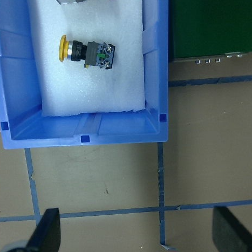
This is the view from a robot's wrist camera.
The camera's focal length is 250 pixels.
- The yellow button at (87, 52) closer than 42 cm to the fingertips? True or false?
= True
